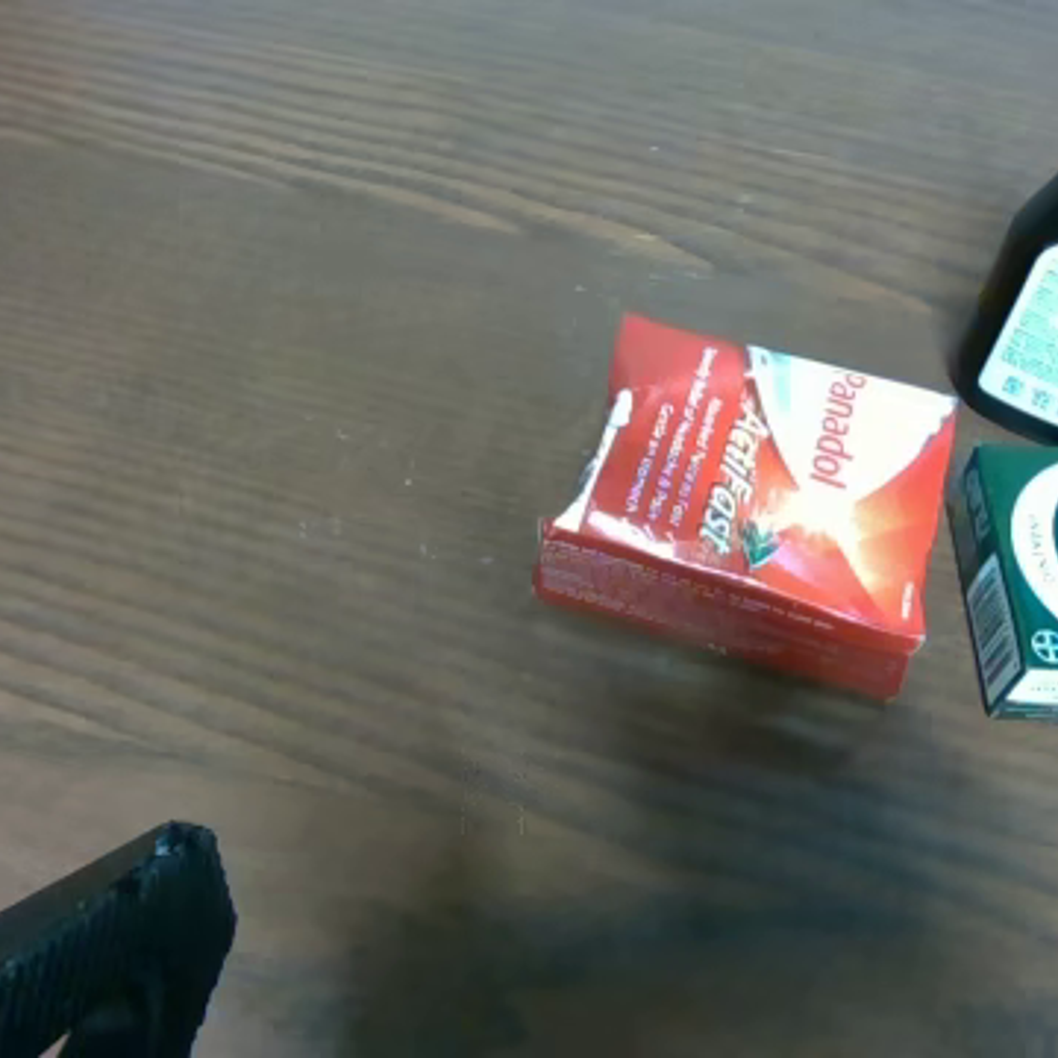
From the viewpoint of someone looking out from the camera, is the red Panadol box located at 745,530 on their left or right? Right
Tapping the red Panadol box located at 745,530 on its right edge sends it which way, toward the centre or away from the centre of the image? Toward the centre
